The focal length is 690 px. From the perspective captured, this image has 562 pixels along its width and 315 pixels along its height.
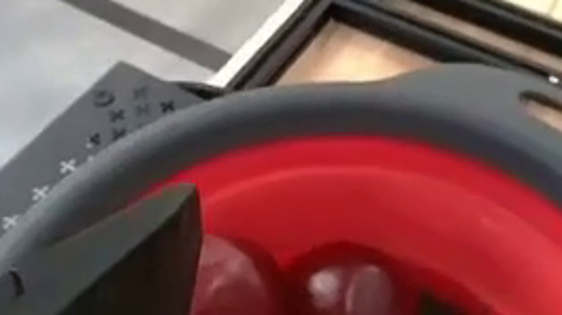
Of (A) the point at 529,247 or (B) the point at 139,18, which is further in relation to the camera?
(B) the point at 139,18

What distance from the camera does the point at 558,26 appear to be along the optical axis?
0.52 metres

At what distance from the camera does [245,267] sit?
0.20 m

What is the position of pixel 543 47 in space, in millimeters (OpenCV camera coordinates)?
(206, -86, 518)

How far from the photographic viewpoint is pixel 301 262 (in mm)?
228

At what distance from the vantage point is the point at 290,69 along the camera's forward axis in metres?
0.52

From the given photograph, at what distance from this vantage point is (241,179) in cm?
22.7

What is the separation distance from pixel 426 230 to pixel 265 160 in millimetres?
58

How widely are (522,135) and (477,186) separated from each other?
0.88 inches

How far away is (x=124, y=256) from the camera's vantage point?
83 millimetres

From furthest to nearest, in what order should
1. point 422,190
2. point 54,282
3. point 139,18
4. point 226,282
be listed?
point 139,18 → point 422,190 → point 226,282 → point 54,282

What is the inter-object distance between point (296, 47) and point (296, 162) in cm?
30.6

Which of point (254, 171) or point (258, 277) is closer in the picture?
point (258, 277)

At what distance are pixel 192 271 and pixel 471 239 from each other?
13.9 cm

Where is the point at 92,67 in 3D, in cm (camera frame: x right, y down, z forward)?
(-43.9, -21.5, 166.5)

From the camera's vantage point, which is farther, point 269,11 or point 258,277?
point 269,11

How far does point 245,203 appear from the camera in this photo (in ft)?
0.75

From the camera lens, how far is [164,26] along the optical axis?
174.3cm

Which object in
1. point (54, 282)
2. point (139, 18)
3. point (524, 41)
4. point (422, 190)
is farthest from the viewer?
point (139, 18)

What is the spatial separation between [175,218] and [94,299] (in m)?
0.02

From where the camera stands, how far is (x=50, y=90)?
162.1 cm

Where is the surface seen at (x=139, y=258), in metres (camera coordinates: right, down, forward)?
(-0.017, 0.012, 0.085)

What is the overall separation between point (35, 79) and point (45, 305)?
167.6 centimetres
